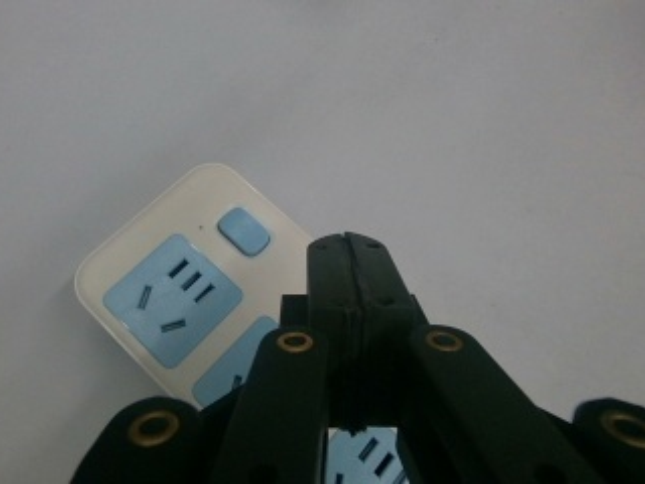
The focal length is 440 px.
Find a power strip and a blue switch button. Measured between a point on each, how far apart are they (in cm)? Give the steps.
Power strip: at (182, 283), depth ≈ 14.6 cm
Blue switch button: at (240, 228), depth ≈ 15.4 cm
Gap across the image ≈ 2.6 cm
Depth gap = 15.4 - 14.6 = 0.8 cm
Straight-line distance = sqrt(gap across the image^2 + depth gap^2) = sqrt(2.6^2 + 0.8^2) = 2.7 cm
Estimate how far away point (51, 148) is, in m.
0.191
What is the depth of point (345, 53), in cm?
22.4
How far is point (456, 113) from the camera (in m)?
0.218
